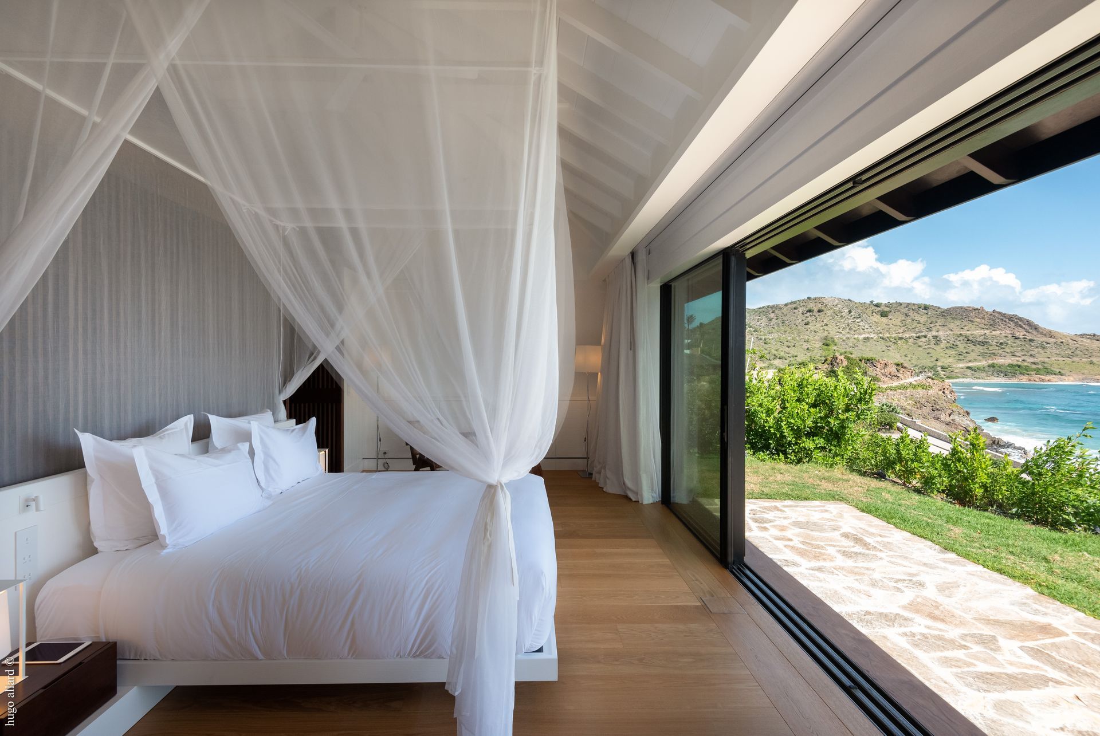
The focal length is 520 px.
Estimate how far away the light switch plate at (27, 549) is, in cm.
179.4
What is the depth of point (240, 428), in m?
3.01
